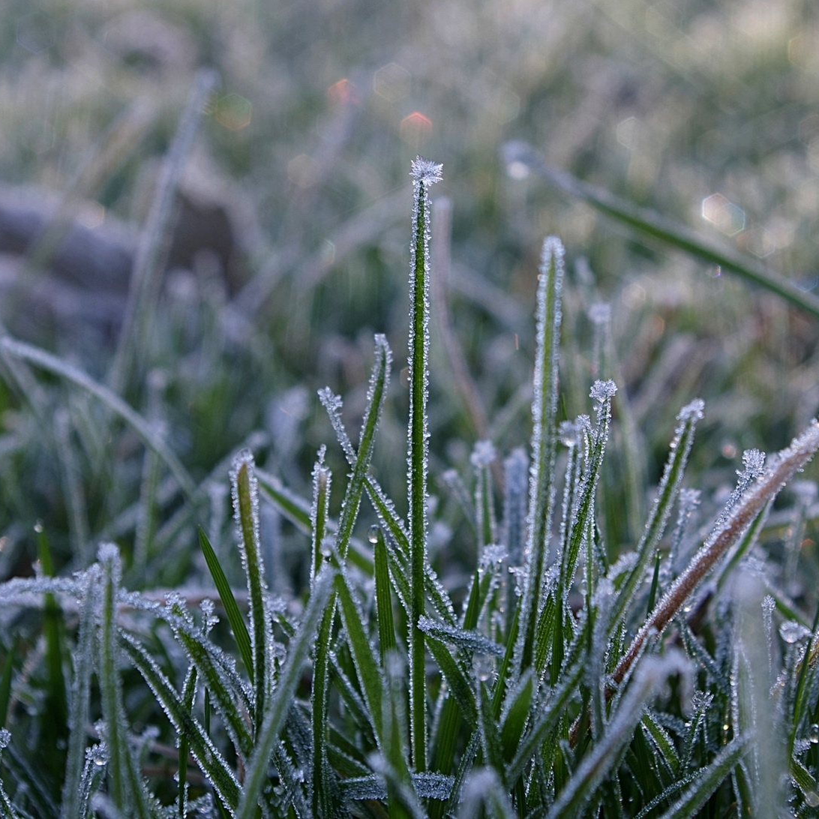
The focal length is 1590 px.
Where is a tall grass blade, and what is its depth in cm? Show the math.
Location: (420, 445)
Edge pixels: (415, 769), (420, 162)
Span in the image = sqrt((420 - 415)^2 + (769 - 162)^2) = 607 px
True span: about 6.1 cm
Distance from the camera = focal length * true span / span in the image = 1590 * 6.1 / 607 = 16.0 cm
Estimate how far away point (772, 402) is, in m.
0.26
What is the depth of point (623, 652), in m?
0.17
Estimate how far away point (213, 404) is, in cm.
26.0
